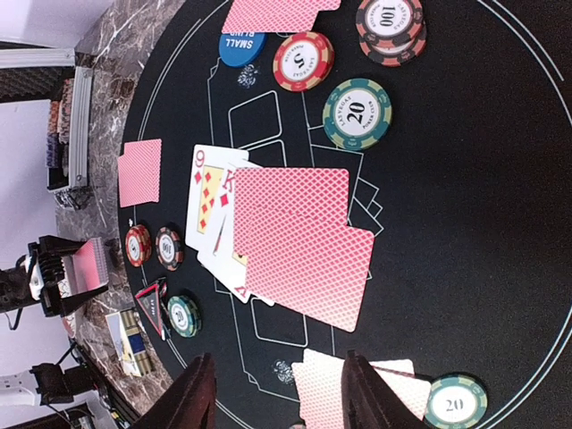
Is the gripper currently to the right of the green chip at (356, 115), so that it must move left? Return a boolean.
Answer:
false
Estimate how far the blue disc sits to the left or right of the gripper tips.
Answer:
left: 3.0 centimetres
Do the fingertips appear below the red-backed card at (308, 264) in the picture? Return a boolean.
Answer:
true
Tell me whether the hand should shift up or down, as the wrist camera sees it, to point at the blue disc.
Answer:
up
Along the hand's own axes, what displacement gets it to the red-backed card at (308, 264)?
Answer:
right: 1.9 centimetres, down: 2.1 centimetres, forward: 9.5 centimetres
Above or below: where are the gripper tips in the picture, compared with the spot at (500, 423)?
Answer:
above
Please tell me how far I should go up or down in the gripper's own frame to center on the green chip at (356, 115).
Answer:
up: 6.8 centimetres
